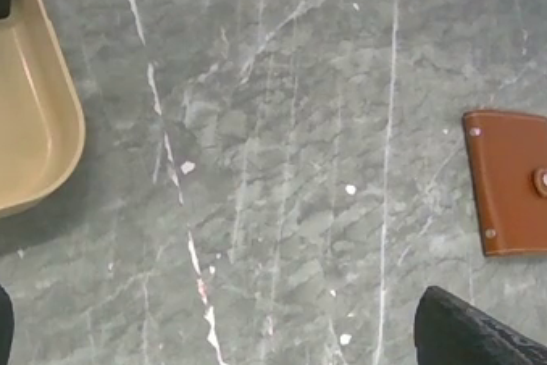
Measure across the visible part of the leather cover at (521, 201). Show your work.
Real size ~ 10.3 cm
Endpoints: (508, 112), (529, 252)
Apparent size = sqrt((529 - 508)**2 + (252 - 112)**2) = 142 px
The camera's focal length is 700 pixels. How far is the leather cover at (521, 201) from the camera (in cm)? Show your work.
Depth = focal length * real size / apparent size = 700 * 10.3 / 142 = 50.8 cm
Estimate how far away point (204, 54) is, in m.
0.423
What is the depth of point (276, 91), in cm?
44.1
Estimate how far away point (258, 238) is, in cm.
41.6
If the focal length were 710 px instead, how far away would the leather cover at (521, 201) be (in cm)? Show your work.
Depth = focal length * real size / apparent size = 710 * 10.3 / 142 = 51.5 cm
